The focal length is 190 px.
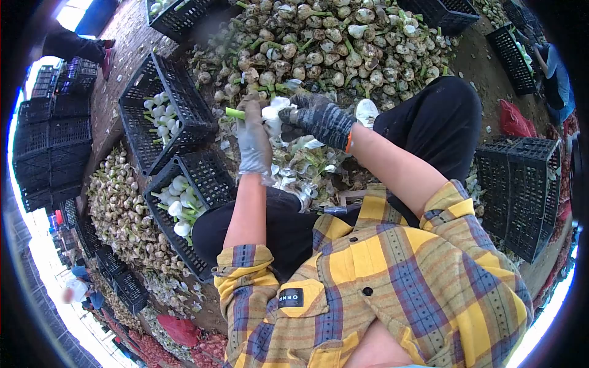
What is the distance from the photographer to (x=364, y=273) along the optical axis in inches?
8.05

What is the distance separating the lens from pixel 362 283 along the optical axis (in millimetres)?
191

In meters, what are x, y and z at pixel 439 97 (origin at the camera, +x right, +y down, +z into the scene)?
(0.266, -0.158, 0.249)

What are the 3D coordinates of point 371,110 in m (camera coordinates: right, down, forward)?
(0.260, -0.247, 0.585)

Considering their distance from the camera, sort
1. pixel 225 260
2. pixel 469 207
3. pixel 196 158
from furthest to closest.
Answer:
pixel 196 158 → pixel 225 260 → pixel 469 207

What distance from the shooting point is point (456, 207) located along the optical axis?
7.43 inches

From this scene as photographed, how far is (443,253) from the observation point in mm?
139

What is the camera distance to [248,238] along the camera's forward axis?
0.946ft

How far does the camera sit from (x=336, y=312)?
186 millimetres

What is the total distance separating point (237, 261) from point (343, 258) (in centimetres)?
16.2

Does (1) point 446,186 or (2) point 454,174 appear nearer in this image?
(1) point 446,186

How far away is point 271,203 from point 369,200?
0.273m

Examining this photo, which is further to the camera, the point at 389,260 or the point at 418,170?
the point at 418,170

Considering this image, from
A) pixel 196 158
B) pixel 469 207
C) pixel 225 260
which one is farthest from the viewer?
pixel 196 158

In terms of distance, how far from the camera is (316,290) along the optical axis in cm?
21.7

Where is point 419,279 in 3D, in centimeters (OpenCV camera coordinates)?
(13.9, 10.9, 15.8)

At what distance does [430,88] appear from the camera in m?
0.266

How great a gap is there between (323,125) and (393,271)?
0.716 feet

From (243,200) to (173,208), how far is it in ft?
1.485

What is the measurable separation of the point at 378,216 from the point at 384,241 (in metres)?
0.112

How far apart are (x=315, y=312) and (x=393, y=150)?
244mm

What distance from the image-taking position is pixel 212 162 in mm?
682

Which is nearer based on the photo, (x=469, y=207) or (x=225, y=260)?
(x=469, y=207)
